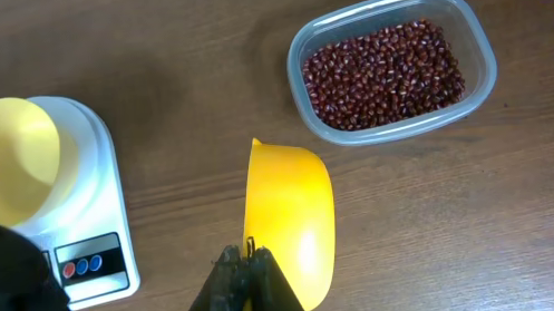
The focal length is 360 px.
Determine whether the bowl at [430, 3] is wider than 7.1 cm. True or false? Answer: true
I'm trying to tell which is farther from the camera, the small yellow plastic scoop at [290, 226] or the bowl at [430, 3]. Reply in plain English. Answer: The bowl, by depth.
